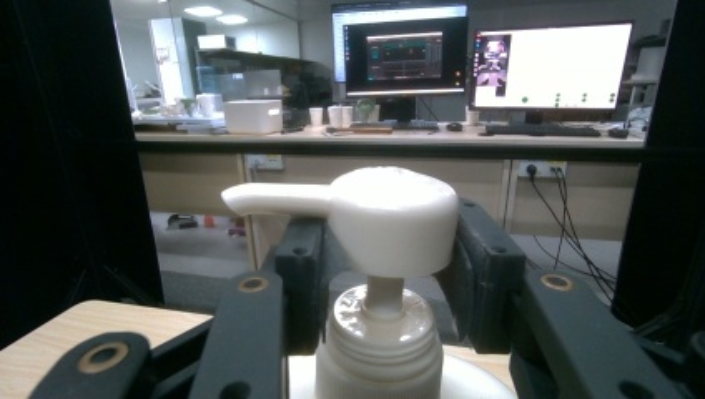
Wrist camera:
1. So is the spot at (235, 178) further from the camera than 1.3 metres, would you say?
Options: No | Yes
Yes
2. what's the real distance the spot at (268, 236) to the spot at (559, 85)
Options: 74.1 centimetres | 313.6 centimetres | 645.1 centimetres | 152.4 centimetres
152.4 centimetres
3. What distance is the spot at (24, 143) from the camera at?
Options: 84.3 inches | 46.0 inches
46.0 inches
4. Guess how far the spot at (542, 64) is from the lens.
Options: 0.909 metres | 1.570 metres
1.570 metres
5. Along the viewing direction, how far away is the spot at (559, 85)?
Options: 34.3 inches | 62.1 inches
62.1 inches
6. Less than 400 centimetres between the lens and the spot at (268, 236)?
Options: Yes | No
Yes
